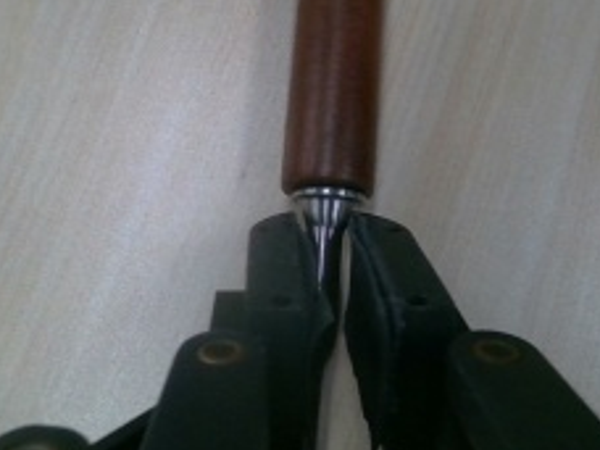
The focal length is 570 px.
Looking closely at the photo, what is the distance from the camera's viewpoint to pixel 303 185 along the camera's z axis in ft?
0.325

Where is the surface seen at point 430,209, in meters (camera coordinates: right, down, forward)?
(0.027, -0.003, 0.119)

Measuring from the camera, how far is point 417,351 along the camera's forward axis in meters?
0.069

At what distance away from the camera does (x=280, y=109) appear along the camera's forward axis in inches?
4.73

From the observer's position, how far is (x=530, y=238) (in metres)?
0.120

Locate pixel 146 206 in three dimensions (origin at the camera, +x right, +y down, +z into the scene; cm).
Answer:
(-3.1, -0.4, 11.4)

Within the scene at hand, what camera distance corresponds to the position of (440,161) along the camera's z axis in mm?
121

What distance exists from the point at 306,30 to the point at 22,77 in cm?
6.1

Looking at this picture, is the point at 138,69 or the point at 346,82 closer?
the point at 346,82

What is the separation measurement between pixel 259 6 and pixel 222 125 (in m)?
0.028

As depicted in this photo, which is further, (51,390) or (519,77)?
(519,77)

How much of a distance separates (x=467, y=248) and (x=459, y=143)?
22 mm

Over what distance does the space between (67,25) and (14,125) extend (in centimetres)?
2.5

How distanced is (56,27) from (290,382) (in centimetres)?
9.3

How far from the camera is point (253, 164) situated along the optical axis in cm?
11.8

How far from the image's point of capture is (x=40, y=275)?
4.32 inches

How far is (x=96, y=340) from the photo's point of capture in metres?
0.108

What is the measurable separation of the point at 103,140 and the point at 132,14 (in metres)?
0.029

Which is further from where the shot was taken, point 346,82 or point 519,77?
point 519,77

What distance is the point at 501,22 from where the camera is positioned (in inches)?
5.06

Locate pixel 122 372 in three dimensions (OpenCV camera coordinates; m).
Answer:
(-0.034, 0.028, 0.108)
